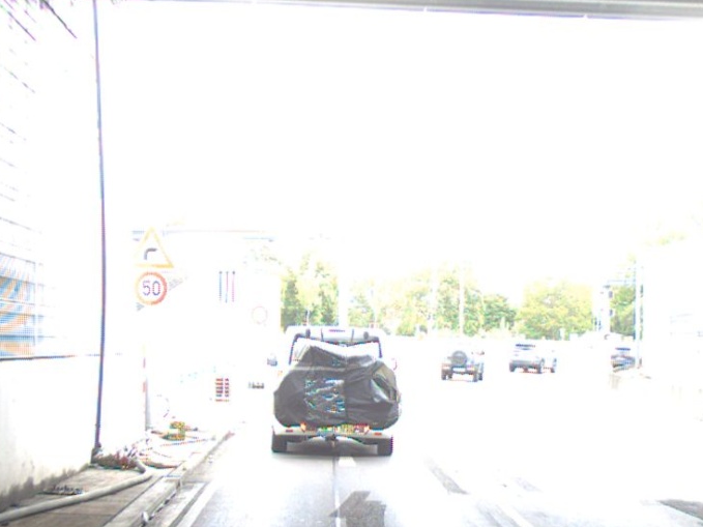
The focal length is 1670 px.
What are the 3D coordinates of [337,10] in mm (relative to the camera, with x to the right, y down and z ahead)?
(-164, -2802, 19713)

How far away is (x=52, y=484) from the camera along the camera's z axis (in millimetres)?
17514

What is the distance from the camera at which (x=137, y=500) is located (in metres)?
16.3

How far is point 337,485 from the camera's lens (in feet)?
63.6

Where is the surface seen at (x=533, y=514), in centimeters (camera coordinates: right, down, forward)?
(178, 233, 1615)

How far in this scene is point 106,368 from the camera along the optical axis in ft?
69.6

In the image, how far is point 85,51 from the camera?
1984cm

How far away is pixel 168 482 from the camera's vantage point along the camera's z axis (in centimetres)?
1837

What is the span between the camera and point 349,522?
15.2m

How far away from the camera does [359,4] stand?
19.6 metres

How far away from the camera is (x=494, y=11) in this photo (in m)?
19.8

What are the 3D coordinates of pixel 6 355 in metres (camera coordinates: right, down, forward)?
(-3.09, 0.80, 15.18)

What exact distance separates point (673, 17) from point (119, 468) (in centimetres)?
837
